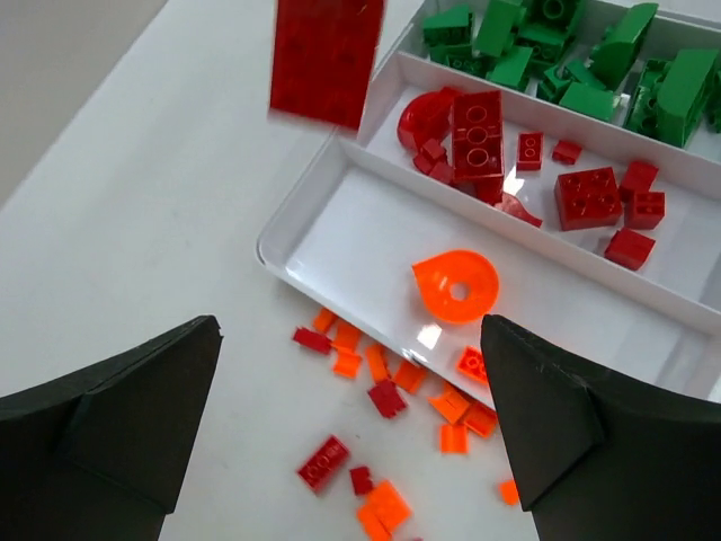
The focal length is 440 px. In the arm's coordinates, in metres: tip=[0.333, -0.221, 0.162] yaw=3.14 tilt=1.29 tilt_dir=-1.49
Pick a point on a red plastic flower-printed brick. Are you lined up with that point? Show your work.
Red plastic flower-printed brick: at (587, 194)
Going straight down, the gripper lands at: (417, 386)
Offset right in the picture ≈ 0.115 m
Offset up in the picture ≈ 0.105 m
Picture right, in the arm's axes = (cos(yaw), sin(yaw)) = (cos(3.14), sin(3.14)) = (-1.000, 0.002)
Picture up, in the arm's axes = (-sin(yaw), cos(yaw)) = (-0.002, -1.000)
Move = offset right · picture right + offset up · picture up = 0.115 · (-1.000, 0.002) + 0.105 · (-0.002, -1.000) = (-0.115, -0.105) m
New position = tip + move = (0.333, -0.221) + (-0.115, -0.105) = (0.218, -0.326) m
Distance to move = √((-0.115)² + (-0.105)²) = 0.156 m
Lined up (within 0.02 m)? 0.156 ≥ 0.02, so no
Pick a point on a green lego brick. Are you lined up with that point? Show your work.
Green lego brick: at (592, 102)
Going straight down, the gripper lands at: (417, 386)
Offset right in the picture ≈ 0.126 m
Offset up in the picture ≈ 0.161 m
Picture right, in the arm's axes = (cos(yaw), sin(yaw)) = (cos(3.14), sin(3.14)) = (-1.000, 0.002)
Picture up, in the arm's axes = (-sin(yaw), cos(yaw)) = (-0.002, -1.000)
Move = offset right · picture right + offset up · picture up = 0.126 · (-1.000, 0.002) + 0.161 · (-0.002, -1.000) = (-0.126, -0.161) m
New position = tip + move = (0.333, -0.221) + (-0.126, -0.161) = (0.207, -0.382) m
Distance to move = √((-0.126)² + (-0.161)²) = 0.204 m
Lined up (within 0.02 m)? 0.204 ≥ 0.02, so no
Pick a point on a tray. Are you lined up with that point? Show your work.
Tray: at (362, 216)
Going straight down, the gripper lands at: (417, 386)
Offset right in the picture ≈ -0.033 m
Offset up in the picture ≈ 0.123 m
Picture right, in the arm's axes = (cos(yaw), sin(yaw)) = (cos(3.14), sin(3.14)) = (-1.000, 0.002)
Picture up, in the arm's axes = (-sin(yaw), cos(yaw)) = (-0.002, -1.000)
Move = offset right · picture right + offset up · picture up = -0.033 · (-1.000, 0.002) + 0.123 · (-0.002, -1.000) = (0.033, -0.123) m
New position = tip + move = (0.333, -0.221) + (0.033, -0.123) = (0.366, -0.344) m
Distance to move = √(0.033² + (-0.123)²) = 0.127 m
Lined up (within 0.02 m)? 0.127 ≥ 0.02, so no
